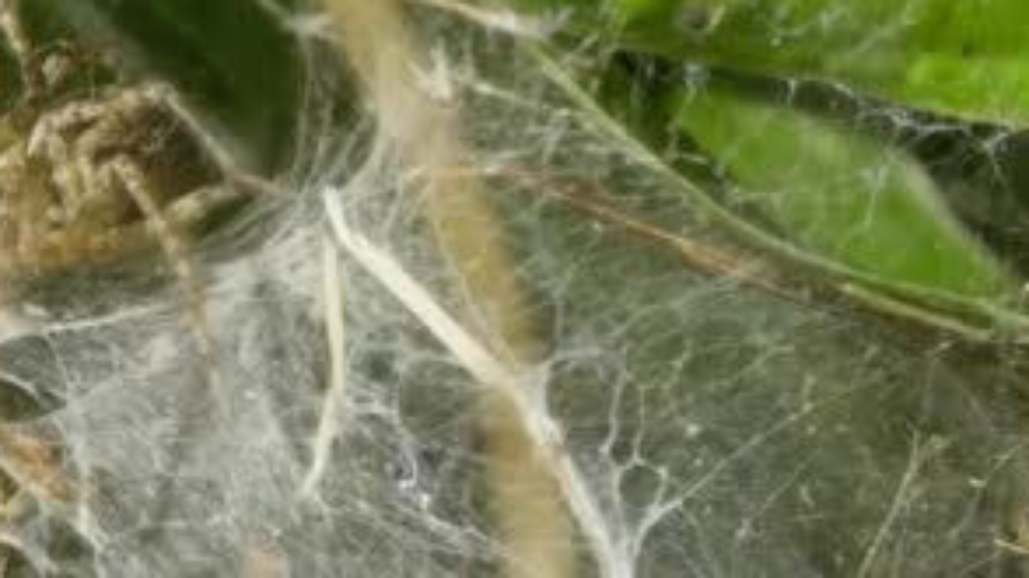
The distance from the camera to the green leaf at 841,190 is fourteen centimetres.
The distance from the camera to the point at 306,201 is fifteen centimetres.
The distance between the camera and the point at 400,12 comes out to thirteen centimetres.
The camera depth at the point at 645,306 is fourteen centimetres.
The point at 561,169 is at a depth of fourteen centimetres.
